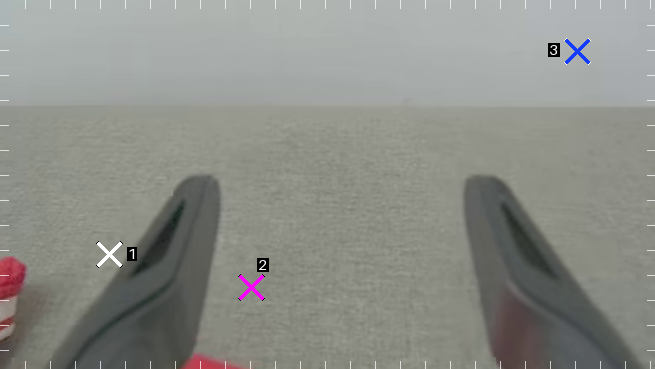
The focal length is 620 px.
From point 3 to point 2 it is 18in.
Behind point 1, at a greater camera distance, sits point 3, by 11in.
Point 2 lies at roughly 12in from the camera.
